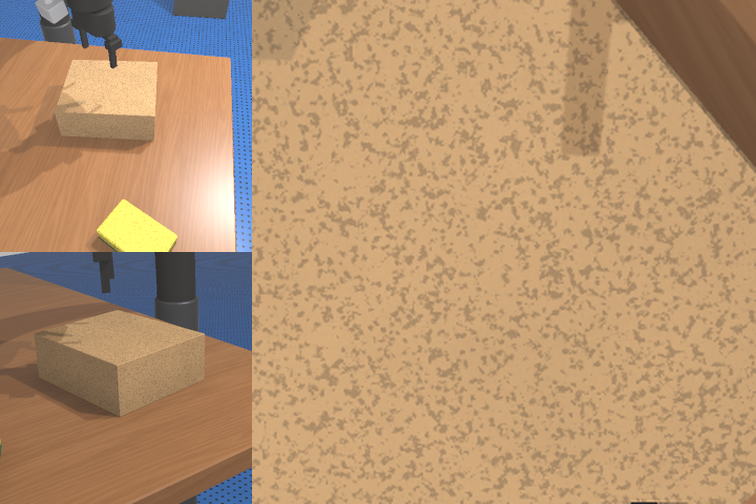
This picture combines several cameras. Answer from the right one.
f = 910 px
When pixel 568,21 and pixel 754,115 are compared by camera distance, the farther is pixel 754,115.
The camera sees pixel 420,187 at a depth of 6.5 inches.
The estimated distance from the box at 337,267 to pixel 568,239 is 1.7 inches.
The distance from the camera to the box at 337,267 is 6.5 inches.
Measured in 3D, the distance from pixel 420,187 to pixel 568,21 is 1.5 inches.
Looking through the camera, pixel 395,424 is about 6.9 inches away.
